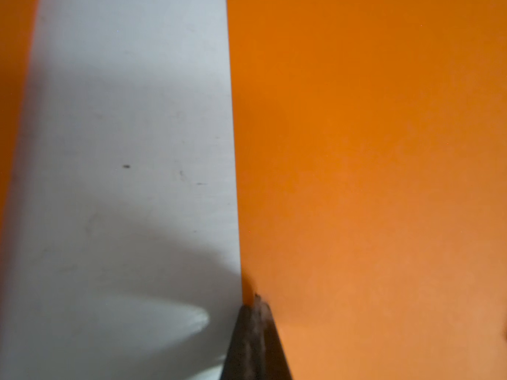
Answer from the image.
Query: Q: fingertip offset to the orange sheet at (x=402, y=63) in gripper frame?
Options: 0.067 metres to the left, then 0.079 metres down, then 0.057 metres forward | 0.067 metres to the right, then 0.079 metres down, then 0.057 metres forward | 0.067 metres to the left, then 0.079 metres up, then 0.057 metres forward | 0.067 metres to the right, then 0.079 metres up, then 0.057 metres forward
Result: 0.067 metres to the right, then 0.079 metres up, then 0.057 metres forward
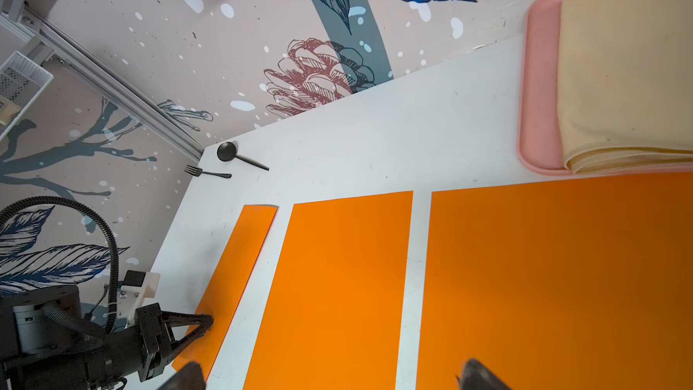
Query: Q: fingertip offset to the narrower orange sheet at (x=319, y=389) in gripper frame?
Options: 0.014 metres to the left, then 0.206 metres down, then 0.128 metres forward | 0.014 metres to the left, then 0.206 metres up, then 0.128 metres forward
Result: 0.014 metres to the left, then 0.206 metres down, then 0.128 metres forward
